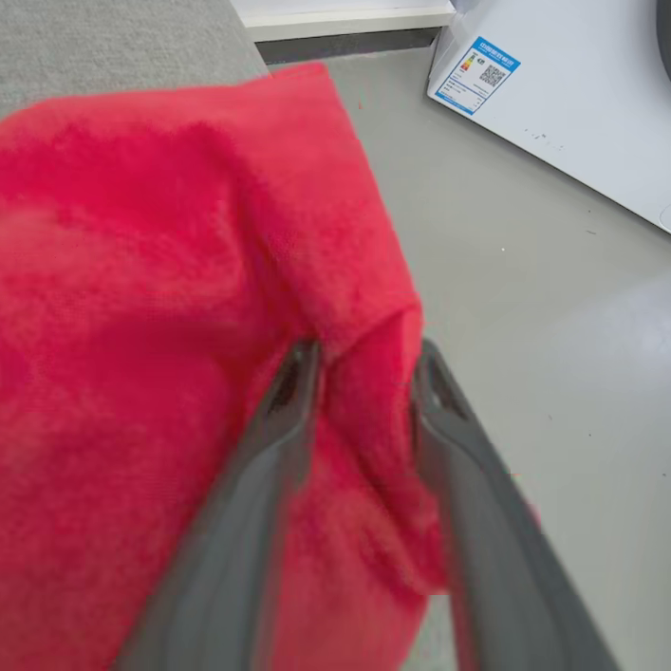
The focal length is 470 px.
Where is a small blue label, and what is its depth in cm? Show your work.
Pixel: (483, 69)
Endpoints: (454, 106), (499, 49)
Span in pixels = sqrt((499 - 454)**2 + (106 - 49)**2) = 73 px
Actual span ~ 9.7 cm
Distance from the camera = focal length * actual span / span in pixels = 470 * 9.7 / 73 = 62.5 cm
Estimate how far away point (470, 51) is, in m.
0.623
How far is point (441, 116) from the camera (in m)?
0.735
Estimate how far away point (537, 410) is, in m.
0.628
